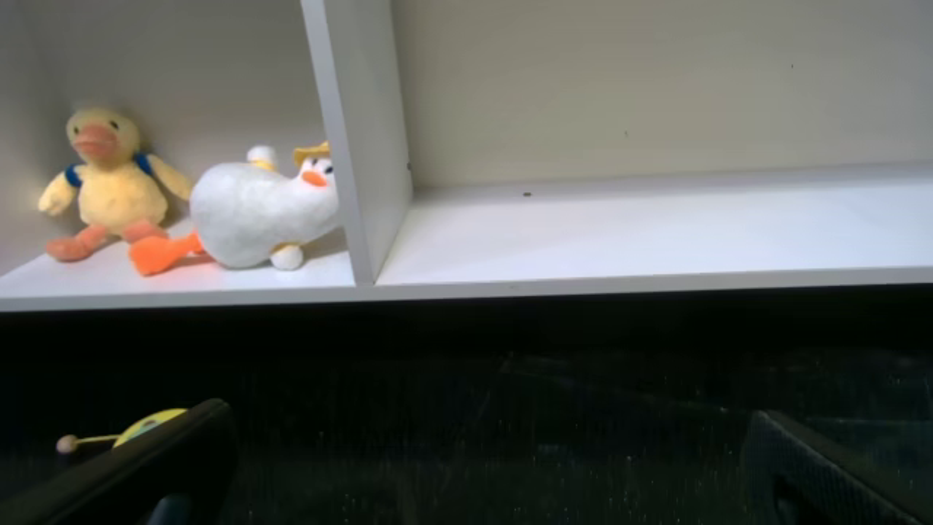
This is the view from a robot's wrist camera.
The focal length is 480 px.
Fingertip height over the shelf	86 mm
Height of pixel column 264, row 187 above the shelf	59 mm
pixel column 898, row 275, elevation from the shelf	0 mm
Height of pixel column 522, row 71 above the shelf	106 mm
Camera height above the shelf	161 mm
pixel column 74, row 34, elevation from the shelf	162 mm
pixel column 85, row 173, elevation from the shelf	57 mm
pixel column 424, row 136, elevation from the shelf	52 mm
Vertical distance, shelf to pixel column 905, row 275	0 mm
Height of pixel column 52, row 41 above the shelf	157 mm
